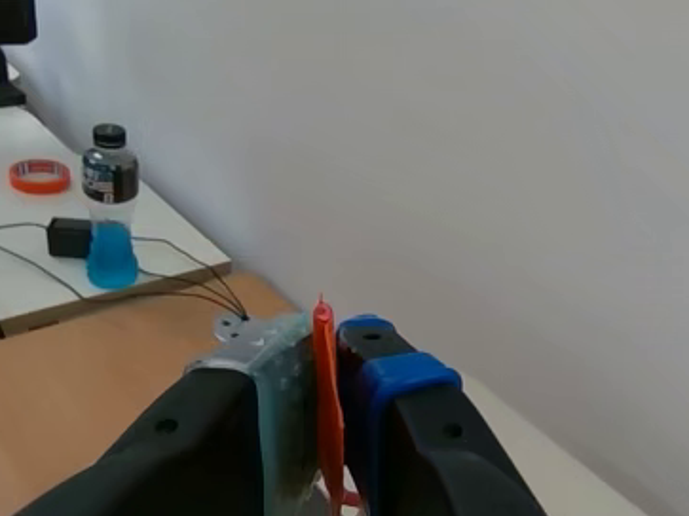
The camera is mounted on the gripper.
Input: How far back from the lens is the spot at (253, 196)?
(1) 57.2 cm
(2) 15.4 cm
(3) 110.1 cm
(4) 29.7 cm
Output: (3) 110.1 cm
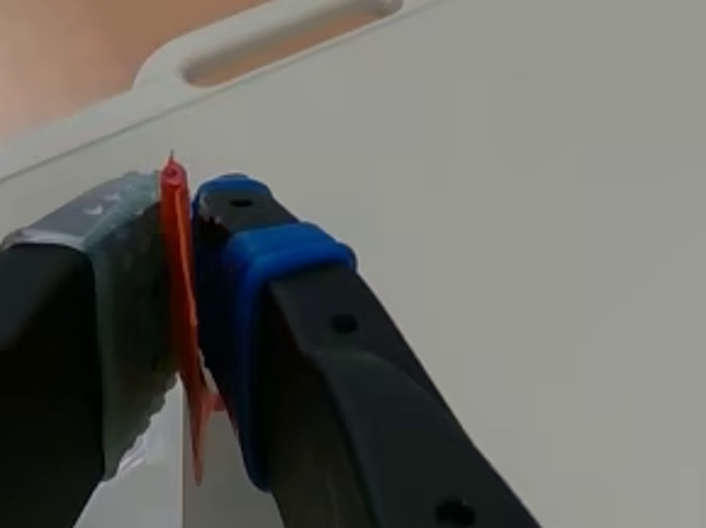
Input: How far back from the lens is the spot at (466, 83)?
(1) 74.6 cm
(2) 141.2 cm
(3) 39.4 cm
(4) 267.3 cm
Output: (3) 39.4 cm
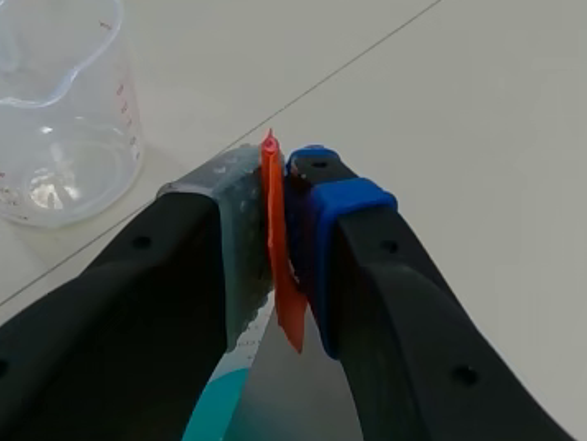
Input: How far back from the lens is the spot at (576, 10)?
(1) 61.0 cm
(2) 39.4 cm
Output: (2) 39.4 cm
